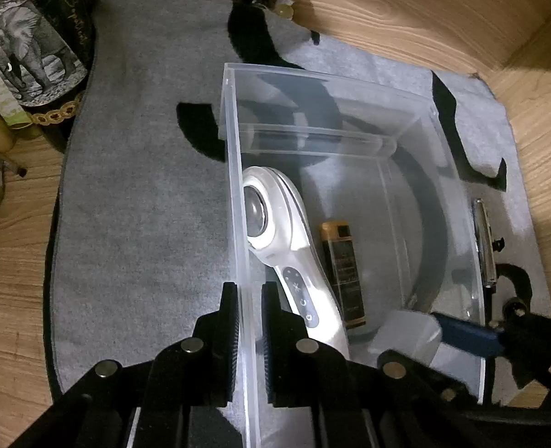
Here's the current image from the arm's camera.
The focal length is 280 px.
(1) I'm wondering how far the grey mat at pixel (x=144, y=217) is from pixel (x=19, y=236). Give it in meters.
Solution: Roughly 0.119 m.
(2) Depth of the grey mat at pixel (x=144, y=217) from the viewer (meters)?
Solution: Roughly 0.180 m.
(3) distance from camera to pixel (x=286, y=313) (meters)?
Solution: Roughly 0.096 m.
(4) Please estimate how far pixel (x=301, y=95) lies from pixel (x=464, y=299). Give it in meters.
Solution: Roughly 0.179 m.
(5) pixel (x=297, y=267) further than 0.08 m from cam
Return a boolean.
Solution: True
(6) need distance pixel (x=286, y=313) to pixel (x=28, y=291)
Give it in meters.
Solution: Roughly 0.202 m.
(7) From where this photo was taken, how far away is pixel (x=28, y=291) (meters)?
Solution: Roughly 0.149 m.
